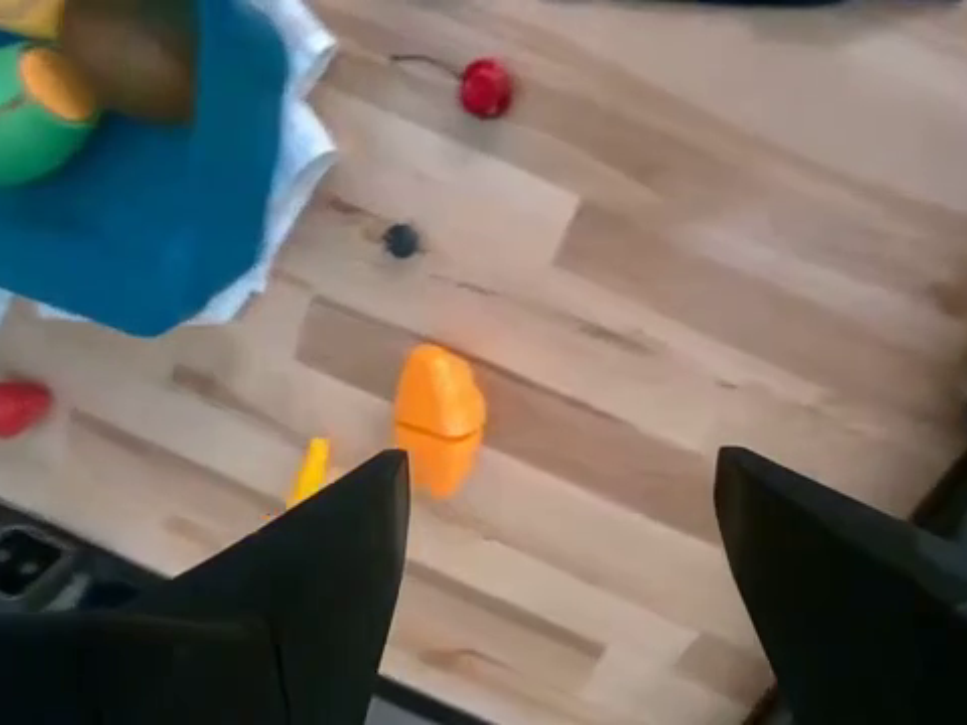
Distance from the claw tips to the green fruit at <1, 117> is estimated at 26.7 centimeters.
Seen from the hand camera, aiming at the small red cherry calls for a shift up.
I need to move sideways to line up with the small red cherry, and the move is 2.0 centimeters to the left.
To be level with the small red cherry, the gripper must still advance 18.0 centimeters.
